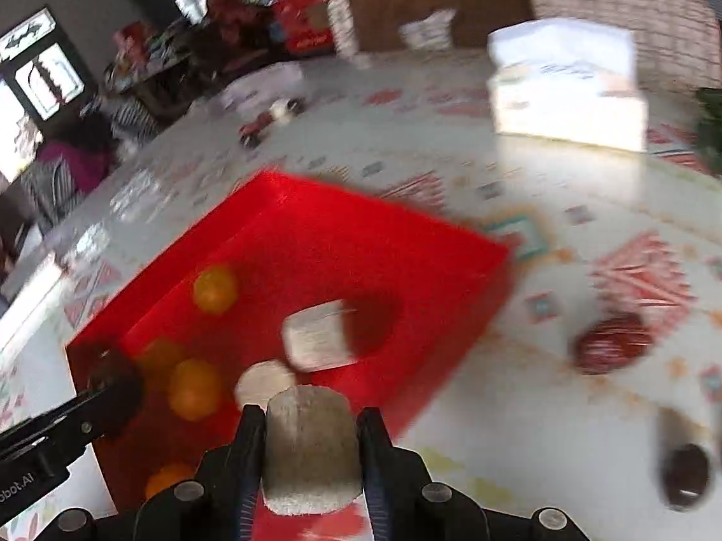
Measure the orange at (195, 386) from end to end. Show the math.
True size ≈ 3.4 cm
Endpoints: (195, 359), (195, 421)
Size in the image = 421 - 359 = 62 px
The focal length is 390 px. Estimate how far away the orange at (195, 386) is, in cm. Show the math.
Distance = focal length · true size / size in the image = 390 · 3.4 / 62 = 21.4 cm
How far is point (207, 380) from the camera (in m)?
0.204
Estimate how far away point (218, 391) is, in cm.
20.7
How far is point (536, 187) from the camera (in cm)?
23.9
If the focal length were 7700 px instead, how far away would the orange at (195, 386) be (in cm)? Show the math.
Distance = focal length · true size / size in the image = 7700 · 3.4 / 62 = 422.3 cm
